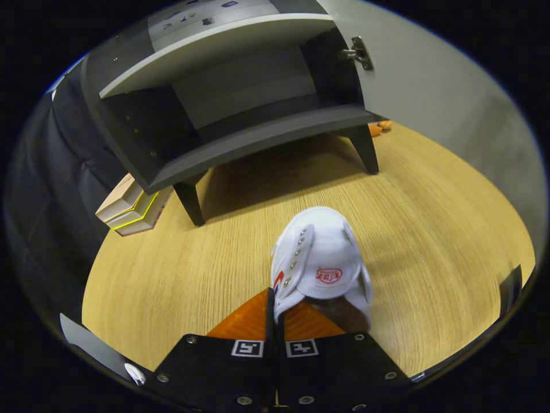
In this image, the depth of the dark shoe cabinet seen at [225, 103] is roughly 16.0 inches.
Straight-line distance, the dark bottom board seen at [259, 137] to the dark shoe cabinet seen at [225, 103]: 11.8 inches.
Measured from the camera, the surface at [129, 170] is 8.0 inches away.
Of the dark bottom board seen at [259, 137] and the surface at [199, 197], the one nearer the lens is the dark bottom board seen at [259, 137].
The Euclidean distance from the surface at [390, 124] to the surface at [251, 322] measures 20.8 inches.
